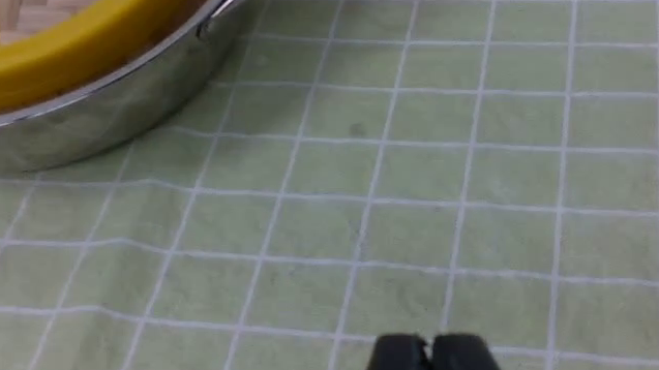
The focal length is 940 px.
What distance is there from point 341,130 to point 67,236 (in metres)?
0.155

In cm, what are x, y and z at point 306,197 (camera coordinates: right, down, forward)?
(-1.2, 0.7, 49.1)

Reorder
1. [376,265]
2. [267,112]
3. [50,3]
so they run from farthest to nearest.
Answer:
[267,112] → [50,3] → [376,265]

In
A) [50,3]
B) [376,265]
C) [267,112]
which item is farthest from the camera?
[267,112]

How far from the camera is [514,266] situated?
43.7cm

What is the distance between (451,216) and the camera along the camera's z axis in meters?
0.463

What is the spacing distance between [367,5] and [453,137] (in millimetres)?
127

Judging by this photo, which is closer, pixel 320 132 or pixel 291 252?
pixel 291 252

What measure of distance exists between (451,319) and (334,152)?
12.5cm

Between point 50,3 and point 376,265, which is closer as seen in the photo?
point 376,265

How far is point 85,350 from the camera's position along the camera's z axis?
0.459 meters

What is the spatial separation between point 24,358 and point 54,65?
0.143m

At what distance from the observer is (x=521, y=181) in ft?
1.533

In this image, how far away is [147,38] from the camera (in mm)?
497

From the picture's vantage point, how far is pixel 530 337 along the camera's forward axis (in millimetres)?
412

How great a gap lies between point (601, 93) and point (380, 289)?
0.164 m

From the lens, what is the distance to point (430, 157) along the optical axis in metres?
0.490

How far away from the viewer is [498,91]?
1.674 feet

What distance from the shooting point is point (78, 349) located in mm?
460

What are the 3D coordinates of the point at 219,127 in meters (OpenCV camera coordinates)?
(-0.062, -0.033, 0.536)

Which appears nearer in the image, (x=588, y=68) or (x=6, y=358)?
(x=6, y=358)

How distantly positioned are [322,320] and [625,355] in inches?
5.43

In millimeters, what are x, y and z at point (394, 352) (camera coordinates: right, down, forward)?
(8, 20, 111)
